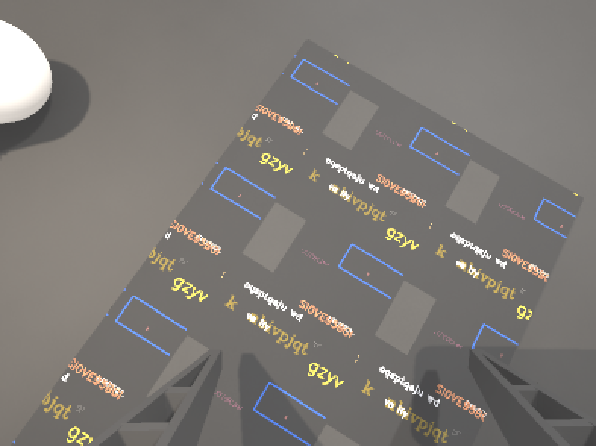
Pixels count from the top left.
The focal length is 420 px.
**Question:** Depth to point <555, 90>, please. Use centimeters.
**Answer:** 18.0

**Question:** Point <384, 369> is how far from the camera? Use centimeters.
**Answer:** 14.5

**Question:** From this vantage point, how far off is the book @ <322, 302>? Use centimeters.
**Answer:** 15.0

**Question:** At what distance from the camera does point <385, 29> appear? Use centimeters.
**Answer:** 18.7

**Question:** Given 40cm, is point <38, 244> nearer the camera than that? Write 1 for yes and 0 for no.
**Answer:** 1

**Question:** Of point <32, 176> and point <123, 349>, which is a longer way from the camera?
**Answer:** point <32, 176>

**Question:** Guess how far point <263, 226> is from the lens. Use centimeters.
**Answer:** 15.6

